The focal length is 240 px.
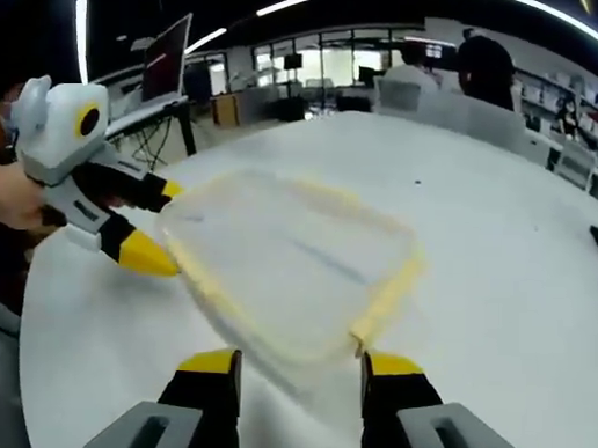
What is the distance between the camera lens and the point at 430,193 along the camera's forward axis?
31.7 cm

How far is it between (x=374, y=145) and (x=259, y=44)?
608.5cm

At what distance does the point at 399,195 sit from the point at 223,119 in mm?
5180

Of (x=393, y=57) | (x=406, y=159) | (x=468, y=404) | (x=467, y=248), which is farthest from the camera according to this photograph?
(x=393, y=57)

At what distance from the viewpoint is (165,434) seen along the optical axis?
0.038 meters

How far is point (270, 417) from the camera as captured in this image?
0.108 m

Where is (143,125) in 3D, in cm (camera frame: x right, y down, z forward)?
(-36.9, -24.5, 47.0)

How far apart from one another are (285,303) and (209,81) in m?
5.900

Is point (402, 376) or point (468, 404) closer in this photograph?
point (402, 376)

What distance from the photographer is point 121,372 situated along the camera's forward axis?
0.406 ft

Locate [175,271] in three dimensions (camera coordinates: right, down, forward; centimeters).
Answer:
(-9.0, 3.3, 16.1)

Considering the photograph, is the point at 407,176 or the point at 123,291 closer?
the point at 123,291

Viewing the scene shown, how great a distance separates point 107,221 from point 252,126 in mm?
4828

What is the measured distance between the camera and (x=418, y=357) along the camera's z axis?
0.132m

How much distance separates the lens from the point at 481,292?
16.9 centimetres

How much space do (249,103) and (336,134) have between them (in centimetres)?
469.9

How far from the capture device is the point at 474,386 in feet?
0.342

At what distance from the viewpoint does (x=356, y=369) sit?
0.132 meters

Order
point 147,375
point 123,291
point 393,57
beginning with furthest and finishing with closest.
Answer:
point 393,57 > point 123,291 > point 147,375

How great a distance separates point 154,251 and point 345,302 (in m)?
0.147

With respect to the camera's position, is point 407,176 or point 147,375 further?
point 407,176

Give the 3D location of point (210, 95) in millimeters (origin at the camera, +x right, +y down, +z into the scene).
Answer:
(-1964, -2938, 4746)

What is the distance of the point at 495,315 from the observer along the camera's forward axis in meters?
0.146
